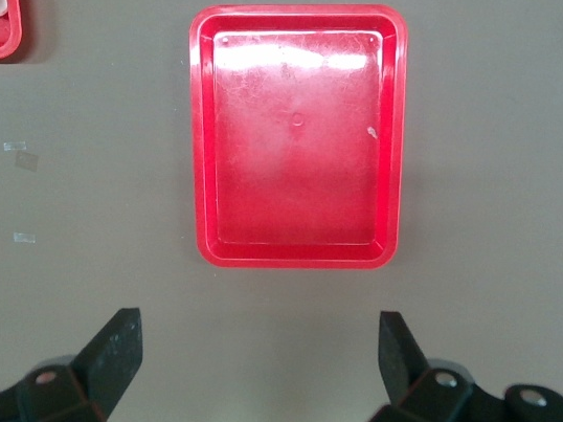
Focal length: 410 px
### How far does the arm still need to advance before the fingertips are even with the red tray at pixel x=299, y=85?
about 38.0 cm

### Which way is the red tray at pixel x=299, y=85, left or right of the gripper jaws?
right

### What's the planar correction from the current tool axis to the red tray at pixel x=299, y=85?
right 2.5 cm / up 13.1 cm

